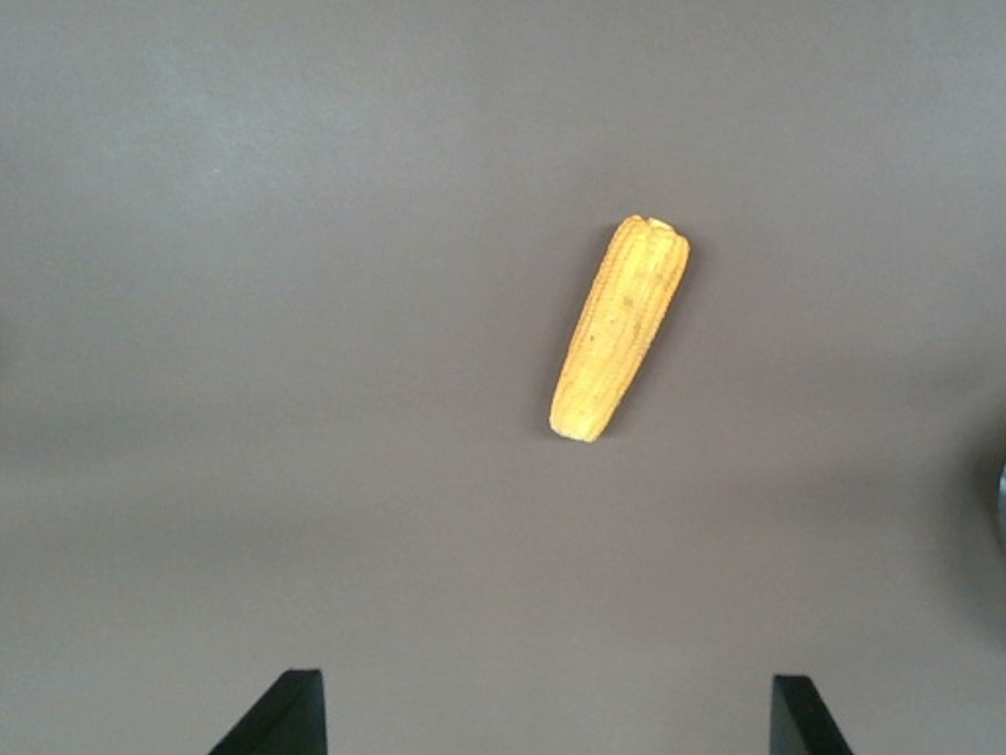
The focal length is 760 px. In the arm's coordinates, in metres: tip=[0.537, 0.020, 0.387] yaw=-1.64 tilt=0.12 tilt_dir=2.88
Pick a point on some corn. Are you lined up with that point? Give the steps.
Corn: pixel (646, 257)
Spot straight below the gripper: (595, 384)
Offset right in the image ≈ 0.033 m
Offset up in the image ≈ 0.083 m
Image right, in the arm's axes = (cos(yaw), sin(yaw)) = (cos(-1.64), sin(-1.64)) = (-0.069, -0.998)
Image up, in the arm's axes = (-sin(yaw), cos(yaw)) = (0.998, -0.069)
Move = offset right × image right + offset up × image up = 0.033 × (-0.069, -0.998) + 0.083 × (0.998, -0.069) = (0.081, -0.039) m
Target = tip + move = (0.537, 0.020) + (0.081, -0.039) = (0.618, -0.019) m
Distance to move = √(0.081² + (-0.039)²) = 0.090 m
Lined up (within 0.02 m)? 0.090 ≥ 0.02, so no
